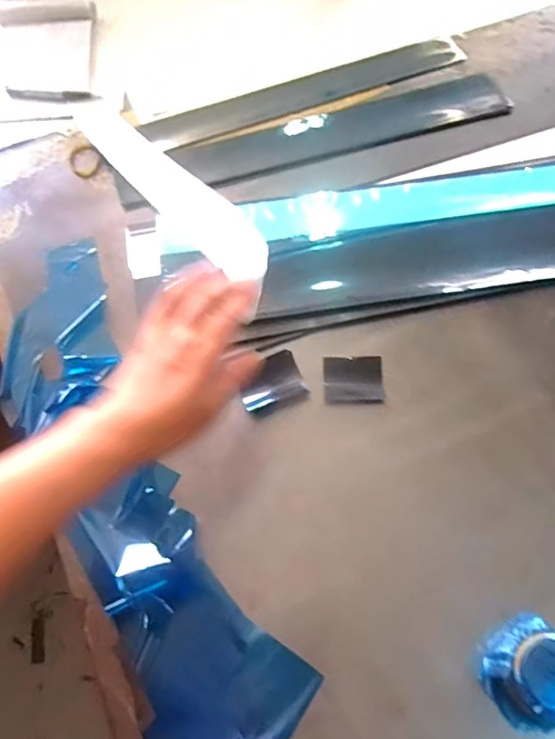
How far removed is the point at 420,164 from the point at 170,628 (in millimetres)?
577

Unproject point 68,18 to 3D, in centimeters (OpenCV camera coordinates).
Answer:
(-30.3, -50.9, 78.4)

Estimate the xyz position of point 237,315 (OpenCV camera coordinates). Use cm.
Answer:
(-3.0, -4.0, 40.0)

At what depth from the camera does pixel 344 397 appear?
0.540 metres

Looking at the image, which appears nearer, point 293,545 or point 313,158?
point 293,545

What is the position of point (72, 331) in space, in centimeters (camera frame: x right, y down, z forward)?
(-21.8, -4.1, 57.7)

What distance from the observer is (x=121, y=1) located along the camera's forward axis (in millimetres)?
794

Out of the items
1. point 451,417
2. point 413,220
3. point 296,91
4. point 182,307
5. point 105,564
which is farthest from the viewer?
point 296,91

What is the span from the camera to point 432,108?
2.248 ft

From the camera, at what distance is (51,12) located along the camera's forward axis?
2.537 ft

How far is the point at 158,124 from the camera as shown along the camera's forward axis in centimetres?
70.4

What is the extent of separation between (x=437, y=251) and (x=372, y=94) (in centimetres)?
25.0

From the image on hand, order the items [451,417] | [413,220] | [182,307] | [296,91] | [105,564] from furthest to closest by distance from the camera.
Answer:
[296,91] → [413,220] → [451,417] → [105,564] → [182,307]

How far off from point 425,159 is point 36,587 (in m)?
1.156

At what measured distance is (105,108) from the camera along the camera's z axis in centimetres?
70.9

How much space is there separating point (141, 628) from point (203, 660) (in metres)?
0.059

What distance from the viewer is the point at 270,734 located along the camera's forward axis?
42.1cm

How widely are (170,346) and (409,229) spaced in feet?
1.204

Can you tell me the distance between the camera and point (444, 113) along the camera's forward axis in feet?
2.234

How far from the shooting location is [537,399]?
1.737 ft

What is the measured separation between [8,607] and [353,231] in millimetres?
1089

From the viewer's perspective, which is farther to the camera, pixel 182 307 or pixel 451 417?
pixel 451 417

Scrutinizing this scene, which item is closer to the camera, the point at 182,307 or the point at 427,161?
the point at 182,307
